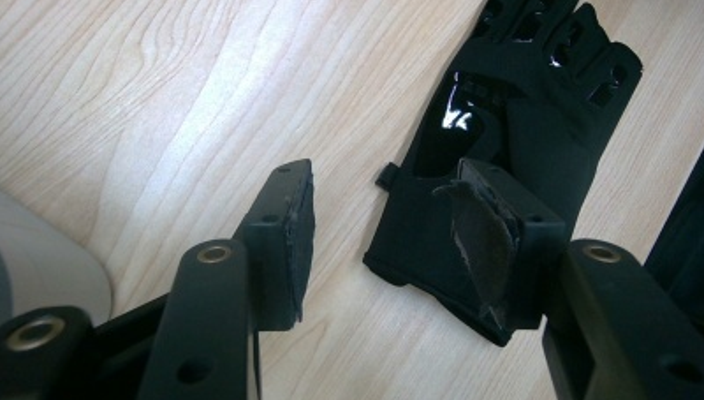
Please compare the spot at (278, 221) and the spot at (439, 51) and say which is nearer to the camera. The spot at (278, 221).
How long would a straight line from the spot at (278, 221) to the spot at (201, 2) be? About 6.9 inches.
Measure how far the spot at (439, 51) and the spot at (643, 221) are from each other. About 5.9 inches.
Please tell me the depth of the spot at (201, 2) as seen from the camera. About 8.0 inches.
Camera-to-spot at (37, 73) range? About 7.4 inches.
